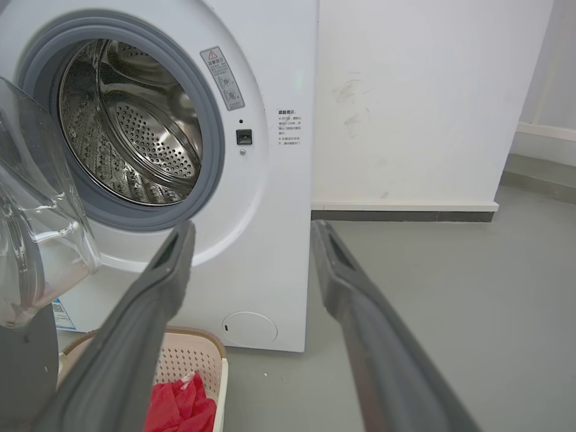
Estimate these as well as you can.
[request] How far does the red cloth at pixel column 181, row 405 lie from the point of view of this shot?
[reply] 47.8 cm from the camera.
[request] How much distance separates the camera from the spot at pixel column 481, row 240?
[reply] Estimated at 107.5 cm.
[request] The red cloth at pixel column 181, row 405 to the spot at pixel column 481, row 240, how far?
[reply] I'd say 104.3 cm.
